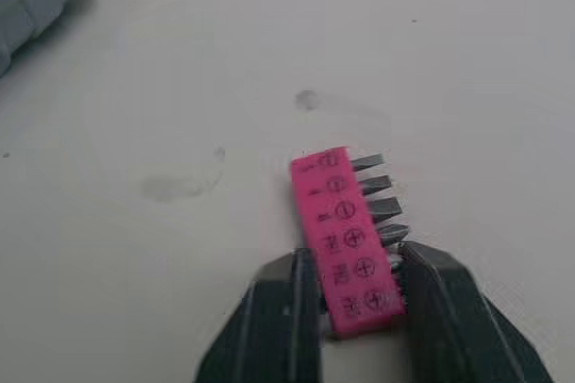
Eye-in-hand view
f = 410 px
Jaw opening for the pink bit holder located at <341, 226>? Approx. 1.5 centimetres
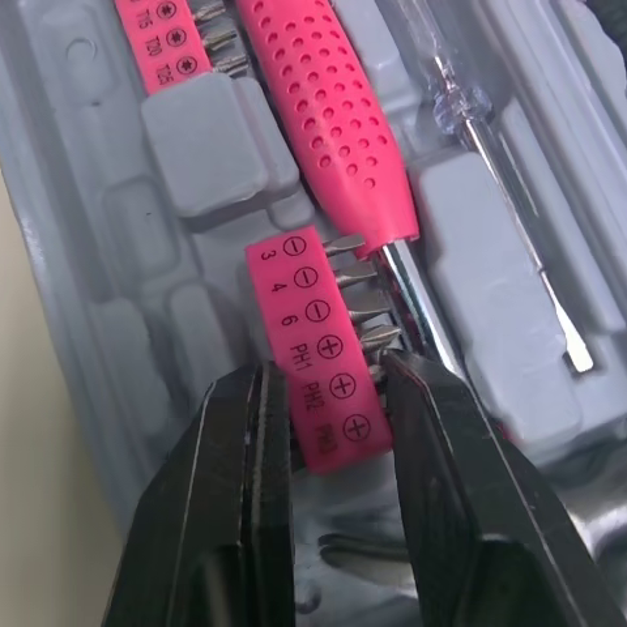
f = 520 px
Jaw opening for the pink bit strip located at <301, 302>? Approx. 1.6 centimetres
